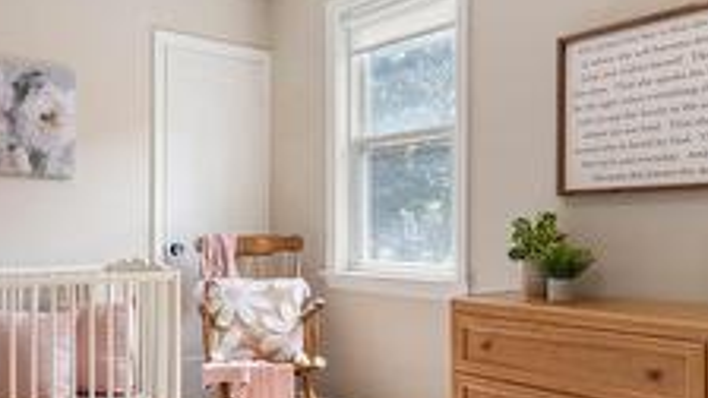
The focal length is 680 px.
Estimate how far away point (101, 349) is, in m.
2.816
